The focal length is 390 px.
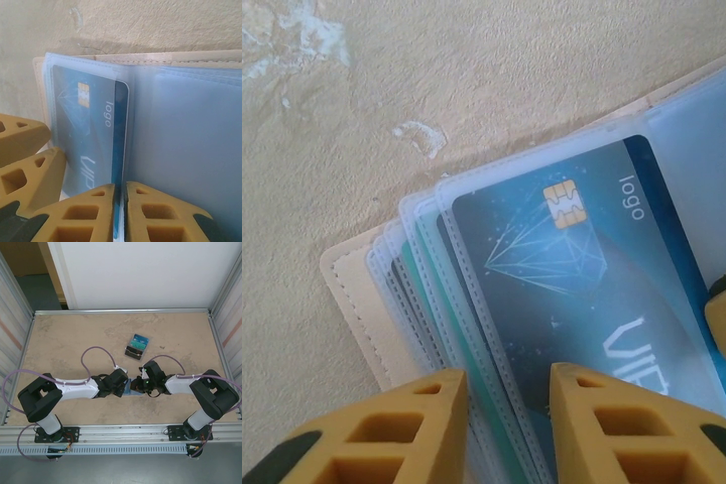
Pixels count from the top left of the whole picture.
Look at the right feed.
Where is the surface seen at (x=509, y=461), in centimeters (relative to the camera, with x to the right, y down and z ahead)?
(0.6, 5.5, 9.7)

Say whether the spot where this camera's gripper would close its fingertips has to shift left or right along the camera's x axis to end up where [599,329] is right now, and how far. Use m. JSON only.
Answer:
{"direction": "right", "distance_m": 0.023}

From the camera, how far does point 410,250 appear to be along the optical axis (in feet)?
0.33

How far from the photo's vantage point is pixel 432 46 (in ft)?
0.38

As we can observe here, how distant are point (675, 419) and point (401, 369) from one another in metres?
0.07

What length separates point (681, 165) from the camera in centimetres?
10.7

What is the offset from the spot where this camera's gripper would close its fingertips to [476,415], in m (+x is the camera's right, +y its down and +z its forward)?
(-0.007, 0.010, 0.004)

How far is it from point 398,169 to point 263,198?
0.127 ft

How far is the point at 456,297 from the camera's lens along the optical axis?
98 mm

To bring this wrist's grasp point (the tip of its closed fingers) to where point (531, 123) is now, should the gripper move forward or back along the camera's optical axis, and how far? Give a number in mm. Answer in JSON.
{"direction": "forward", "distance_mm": 20}

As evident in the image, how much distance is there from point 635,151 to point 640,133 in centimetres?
1.2

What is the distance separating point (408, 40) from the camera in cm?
11.7

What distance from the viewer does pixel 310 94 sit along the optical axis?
0.12m

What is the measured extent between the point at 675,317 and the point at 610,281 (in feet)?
0.06

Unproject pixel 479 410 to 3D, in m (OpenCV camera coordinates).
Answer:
(-0.001, 0.042, 0.098)

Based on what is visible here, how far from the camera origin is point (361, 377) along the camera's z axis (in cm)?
10.8

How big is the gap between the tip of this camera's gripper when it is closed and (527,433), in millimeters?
15

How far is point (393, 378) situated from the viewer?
106mm

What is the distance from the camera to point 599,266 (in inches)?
3.83

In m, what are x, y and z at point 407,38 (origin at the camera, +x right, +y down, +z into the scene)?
(-0.023, -0.061, 0.117)

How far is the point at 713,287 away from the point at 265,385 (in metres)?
0.12

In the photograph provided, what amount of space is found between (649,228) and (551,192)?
27mm
